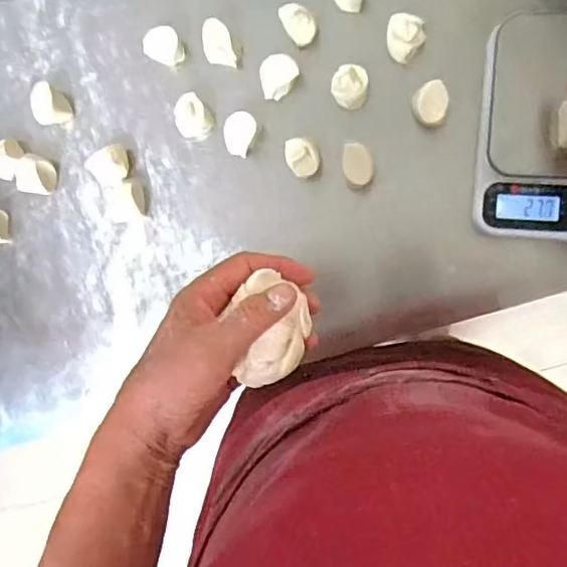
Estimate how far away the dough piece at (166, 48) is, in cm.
57.9
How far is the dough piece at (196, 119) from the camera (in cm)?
57.9
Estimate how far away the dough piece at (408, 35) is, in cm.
53.8
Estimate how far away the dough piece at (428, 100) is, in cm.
54.4
